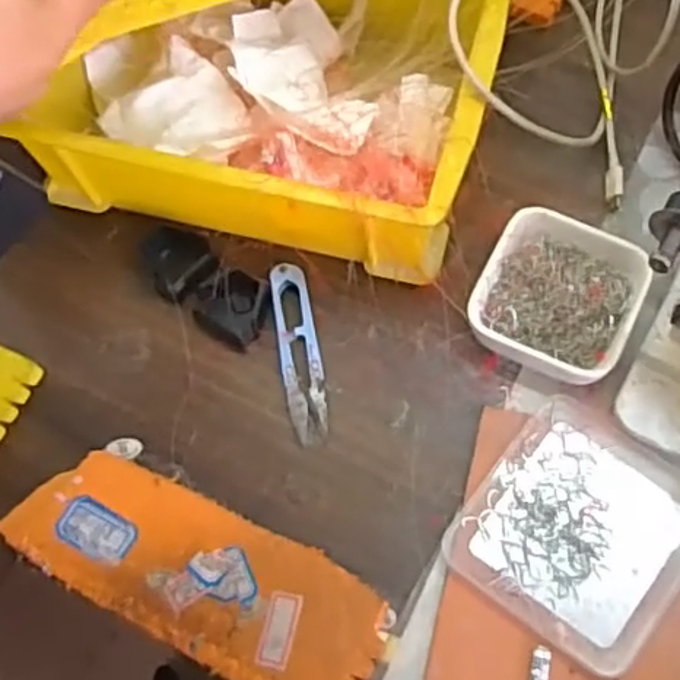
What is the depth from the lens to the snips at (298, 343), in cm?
44.6
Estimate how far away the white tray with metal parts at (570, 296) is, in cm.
44.3
